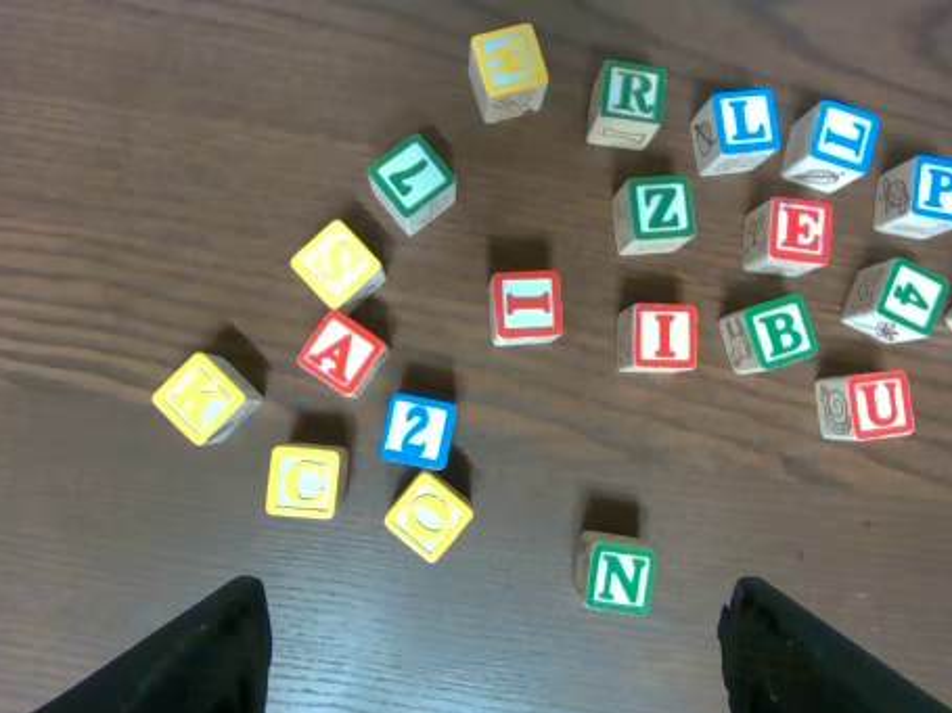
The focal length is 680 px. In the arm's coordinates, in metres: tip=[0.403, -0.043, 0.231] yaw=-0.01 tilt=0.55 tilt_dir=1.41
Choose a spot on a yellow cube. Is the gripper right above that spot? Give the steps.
Yellow cube: pixel (427, 519)
Spot straight below the gripper: (445, 491)
Error right in the image ≈ -0.007 m
Error up in the image ≈ -0.013 m
Image right, in the arm's axes = (cos(yaw), sin(yaw)) = (cos(-0.01), sin(-0.01)) = (1.000, -0.010)
Image up, in the arm's axes = (-sin(yaw), cos(yaw)) = (0.010, 1.000)
Move = error right × image right + error up × image up = -0.007 × (1.000, -0.010) + (-0.013) × (0.010, 1.000) = (-0.007, -0.013) m
New position = tip + move = (0.403, -0.043) + (-0.007, -0.013) = (0.396, -0.056) m
Length of the move = √((-0.007)² + (-0.013)²) = 0.015 m
Lined up (within 0.02 m)? 0.015 < 0.02, so yes
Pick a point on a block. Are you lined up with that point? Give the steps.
Block: pixel (208, 398)
Spot straight below the gripper: (445, 491)
Error right in the image ≈ -0.103 m
Error up in the image ≈ 0.040 m
Image right, in the arm's axes = (cos(yaw), sin(yaw)) = (cos(-0.01), sin(-0.01)) = (1.000, -0.010)
Image up, in the arm's axes = (-sin(yaw), cos(yaw)) = (0.010, 1.000)
Move = error right × image right + error up × image up = -0.103 × (1.000, -0.010) + 0.040 × (0.010, 1.000) = (-0.103, 0.041) m
New position = tip + move = (0.403, -0.043) + (-0.103, 0.041) = (0.300, -0.002) m
Length of the move = √((-0.103)² + 0.041²) = 0.111 m
Lined up (within 0.02 m)? 0.111 ≥ 0.02, so no
